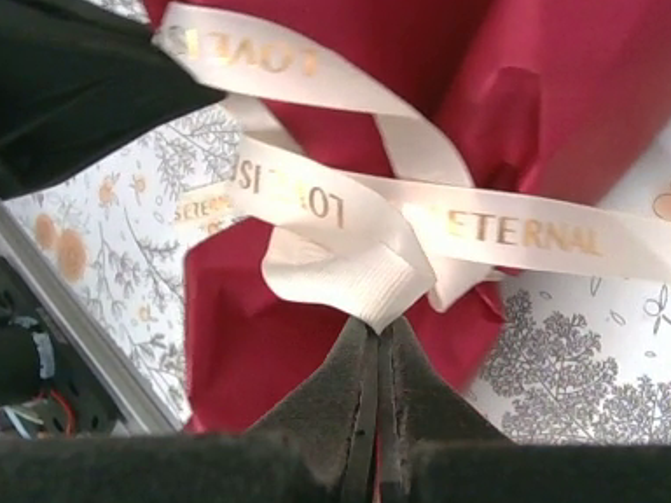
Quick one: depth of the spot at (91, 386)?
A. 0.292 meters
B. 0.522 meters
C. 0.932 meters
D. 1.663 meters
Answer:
B
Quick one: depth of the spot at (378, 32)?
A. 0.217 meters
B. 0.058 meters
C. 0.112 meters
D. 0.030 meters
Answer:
A
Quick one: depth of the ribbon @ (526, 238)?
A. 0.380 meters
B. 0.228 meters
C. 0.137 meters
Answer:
B
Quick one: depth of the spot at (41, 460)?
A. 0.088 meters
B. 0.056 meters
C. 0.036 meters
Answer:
C
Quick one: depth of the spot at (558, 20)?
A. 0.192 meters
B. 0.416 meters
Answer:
A
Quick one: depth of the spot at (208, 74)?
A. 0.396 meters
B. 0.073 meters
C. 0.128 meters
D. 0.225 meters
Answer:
D
